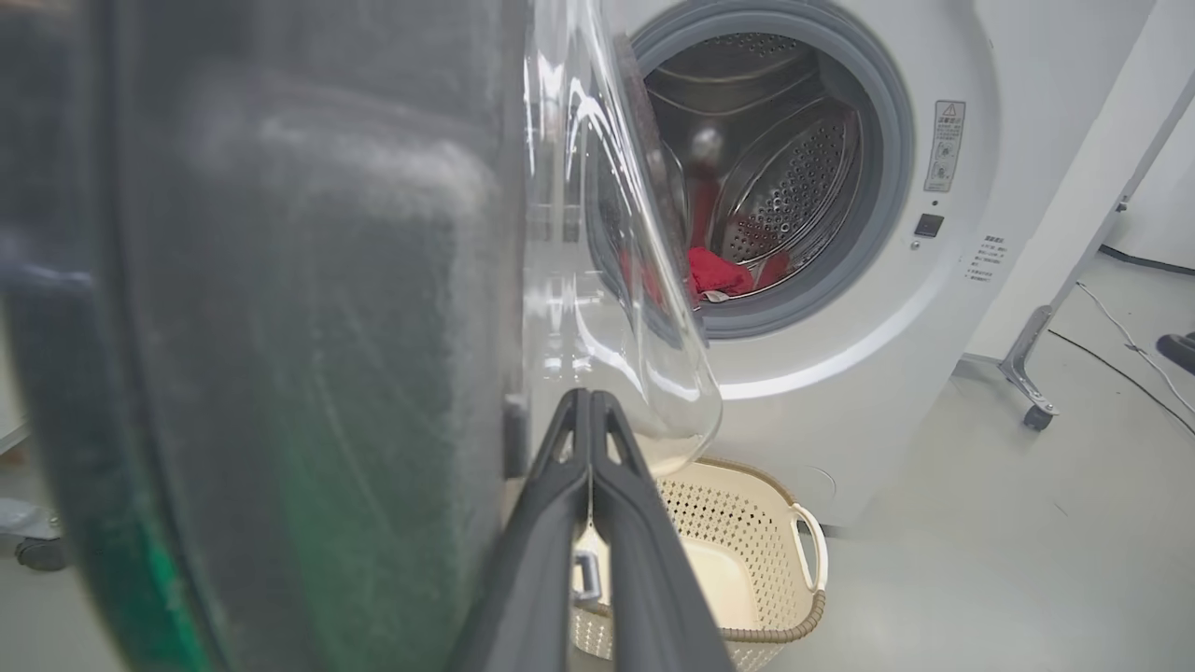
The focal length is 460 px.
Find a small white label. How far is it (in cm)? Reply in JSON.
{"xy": [952, 108], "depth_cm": 37.1}
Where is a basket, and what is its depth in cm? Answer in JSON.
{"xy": [736, 511], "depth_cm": 55.1}
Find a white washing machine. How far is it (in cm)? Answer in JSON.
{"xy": [915, 124], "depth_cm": 38.7}
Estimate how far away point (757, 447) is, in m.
0.580
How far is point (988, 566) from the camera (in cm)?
71.7
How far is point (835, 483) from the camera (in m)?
0.602
